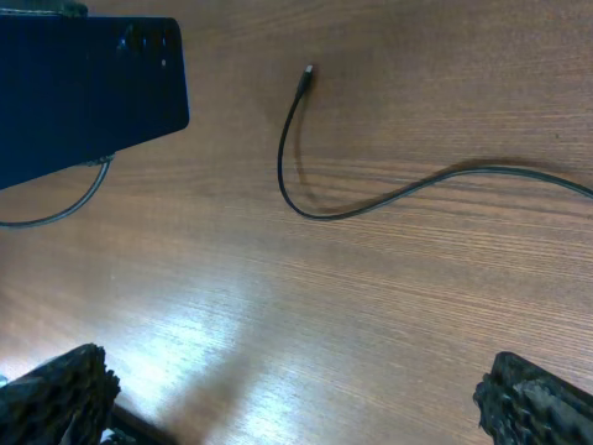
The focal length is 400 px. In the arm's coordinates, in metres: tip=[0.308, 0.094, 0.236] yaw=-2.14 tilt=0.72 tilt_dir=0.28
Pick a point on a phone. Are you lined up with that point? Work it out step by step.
Phone: pixel (50, 90)
Where the gripper would land if it went straight down: (482, 274)
Error right in the picture ≈ -0.165 m
Error up in the picture ≈ 0.104 m
Picture right, in the arm's axes = (cos(yaw), sin(yaw)) = (cos(-2.14), sin(-2.14)) = (-0.539, -0.842)
Picture up, in the arm's axes = (-sin(yaw), cos(yaw)) = (0.842, -0.539)
Move = error right × picture right + error up × picture up = -0.165 × (-0.539, -0.842) + 0.104 × (0.842, -0.539) = (0.177, 0.083) m
Goal = tip + move = (0.308, 0.094) + (0.177, 0.083) = (0.485, 0.177) m
Length of the move = √(0.177² + 0.083²) = 0.195 m
Lined up (within 0.02 m)? 0.195 ≥ 0.02, so no
